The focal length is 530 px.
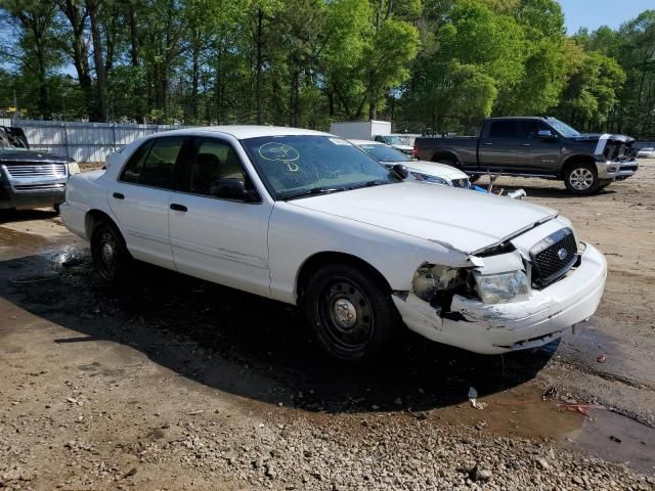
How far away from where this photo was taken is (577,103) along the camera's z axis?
61312 mm

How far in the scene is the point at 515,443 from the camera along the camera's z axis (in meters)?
2.88

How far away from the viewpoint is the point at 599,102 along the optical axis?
67.8 m

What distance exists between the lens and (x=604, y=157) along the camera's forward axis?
43.8 ft

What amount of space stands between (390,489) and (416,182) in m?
3.09

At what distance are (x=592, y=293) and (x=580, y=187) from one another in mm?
11525

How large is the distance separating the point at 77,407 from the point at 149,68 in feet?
116

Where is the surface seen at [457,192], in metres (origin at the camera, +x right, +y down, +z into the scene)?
(1.11, -0.45, 4.49)

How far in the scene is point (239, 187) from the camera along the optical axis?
397 centimetres

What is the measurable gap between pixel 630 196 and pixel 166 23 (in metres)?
28.1

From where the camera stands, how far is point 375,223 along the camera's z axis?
137 inches

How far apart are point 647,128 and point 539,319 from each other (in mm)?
86483

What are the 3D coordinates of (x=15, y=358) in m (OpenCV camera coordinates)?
(-2.34, 0.85, 3.96)

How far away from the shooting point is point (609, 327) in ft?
15.0

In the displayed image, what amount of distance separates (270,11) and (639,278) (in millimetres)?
33452

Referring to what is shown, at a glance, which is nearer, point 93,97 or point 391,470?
point 391,470

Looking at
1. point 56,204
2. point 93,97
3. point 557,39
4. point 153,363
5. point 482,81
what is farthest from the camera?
point 557,39

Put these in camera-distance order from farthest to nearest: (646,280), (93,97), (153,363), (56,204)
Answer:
(93,97) > (56,204) > (646,280) > (153,363)

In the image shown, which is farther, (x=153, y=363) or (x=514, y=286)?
(x=153, y=363)

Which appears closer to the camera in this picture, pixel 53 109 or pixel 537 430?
pixel 537 430

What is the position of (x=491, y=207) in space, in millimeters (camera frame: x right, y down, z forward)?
(1231, -288, 3955)

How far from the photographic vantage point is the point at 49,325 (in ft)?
15.1

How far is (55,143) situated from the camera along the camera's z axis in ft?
73.7
